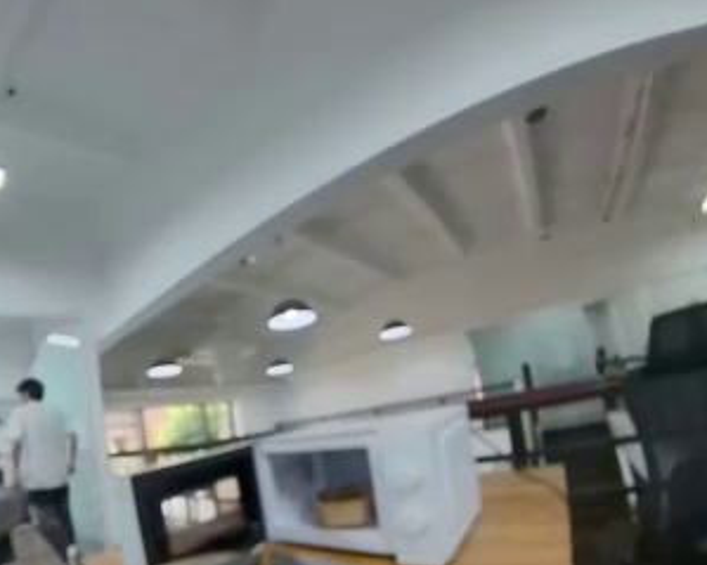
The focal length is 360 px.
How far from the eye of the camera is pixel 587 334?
16.941ft

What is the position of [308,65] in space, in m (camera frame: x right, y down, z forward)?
(-0.213, -1.308, 2.072)

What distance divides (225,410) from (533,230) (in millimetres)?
5907

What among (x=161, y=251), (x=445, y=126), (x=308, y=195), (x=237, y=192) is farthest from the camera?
(x=161, y=251)

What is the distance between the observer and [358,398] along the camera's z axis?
19.780 ft

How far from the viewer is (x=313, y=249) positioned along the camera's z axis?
501.5 centimetres

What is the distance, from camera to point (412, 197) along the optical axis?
15.244 feet

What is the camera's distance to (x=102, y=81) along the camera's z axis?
7.468ft

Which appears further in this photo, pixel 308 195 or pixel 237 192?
pixel 237 192

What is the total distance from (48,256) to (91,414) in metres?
1.655

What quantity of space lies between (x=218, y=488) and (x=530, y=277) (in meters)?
5.868

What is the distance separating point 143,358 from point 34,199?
3210mm

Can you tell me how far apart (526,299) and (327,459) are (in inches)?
213.14

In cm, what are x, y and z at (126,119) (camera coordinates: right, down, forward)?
(-182.7, -151.0, 265.1)

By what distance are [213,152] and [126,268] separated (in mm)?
1366

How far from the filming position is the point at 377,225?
5.158m

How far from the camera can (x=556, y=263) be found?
5.479 meters

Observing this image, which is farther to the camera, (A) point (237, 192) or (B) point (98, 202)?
(B) point (98, 202)

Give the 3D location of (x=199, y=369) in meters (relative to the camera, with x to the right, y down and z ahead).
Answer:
(-2.671, 1.471, 5.692)

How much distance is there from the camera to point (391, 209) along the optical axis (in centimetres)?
491.2

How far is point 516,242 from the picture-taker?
5821 mm

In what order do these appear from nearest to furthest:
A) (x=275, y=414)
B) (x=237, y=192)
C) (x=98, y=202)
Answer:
(x=237, y=192) → (x=98, y=202) → (x=275, y=414)

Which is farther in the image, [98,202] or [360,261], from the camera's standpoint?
[360,261]
